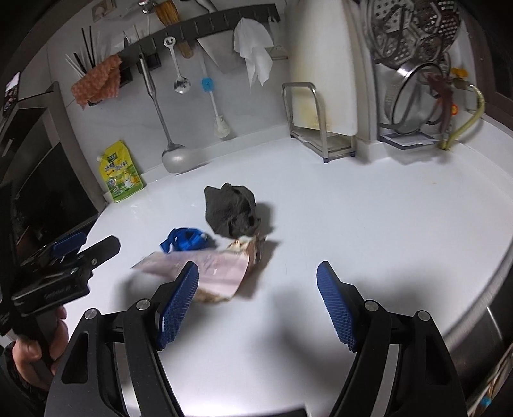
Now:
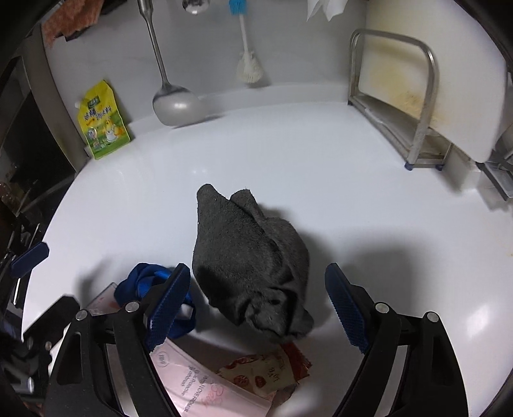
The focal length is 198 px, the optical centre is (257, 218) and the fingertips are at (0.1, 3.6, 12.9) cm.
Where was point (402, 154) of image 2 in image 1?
[320, 154]
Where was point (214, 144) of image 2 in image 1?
[206, 178]
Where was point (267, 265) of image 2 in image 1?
[237, 200]
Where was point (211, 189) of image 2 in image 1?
[209, 187]
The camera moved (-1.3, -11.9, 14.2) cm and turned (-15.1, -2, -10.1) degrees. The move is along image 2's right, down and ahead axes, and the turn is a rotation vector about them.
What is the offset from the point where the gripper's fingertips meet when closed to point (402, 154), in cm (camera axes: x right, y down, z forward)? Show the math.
Same point in image 1: (320, 154)
Lens distortion: too large to triangulate
Depth ~ 20.2 cm
Right of the camera ~ 19.6 cm
Down from the camera ~ -8.7 cm
From the fingertips = (right, down, depth) - fingertips = (19.6, -8.7, 20.2) - (0.1, 3.6, 12.9) = (19.5, -12.3, 7.3) cm
Would closing now pinch that exact spot? no
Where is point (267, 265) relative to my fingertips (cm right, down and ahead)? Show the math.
Same point in image 1: (237, 200)
Lens distortion: small
Corrected for the turn = (237, 200) rotated by (15.1, 2, 10.1) degrees = (251, 142)
Shift in y = 142 - 265 = -123 px
Pixels from centre = 142 - 218 = -76 px
Depth = (focal length * move down - pixels from centre * move ahead) / shift = (198 * (-11.9) - (-76) * 14.2) / (-123) = (-2356.2 - (-1079.2)) / (-123) = -1277 / (-123) = 10.4 cm
Right of the camera = (x - centre x) * depth / focal length = (267 - 257) * 10.4 / 198 = 0.5 cm
Down from the camera = (y - centre y) * depth / focal length = (265 - 218) * 10.4 / 198 = 2.5 cm
From the fingertips = (right, down, depth) - fingertips = (0.5, 2.5, 10.4) - (0.1, 3.6, 12.9) = (0.4, -1.1, -2.5) cm
Would closing now pinch that exact spot? maybe
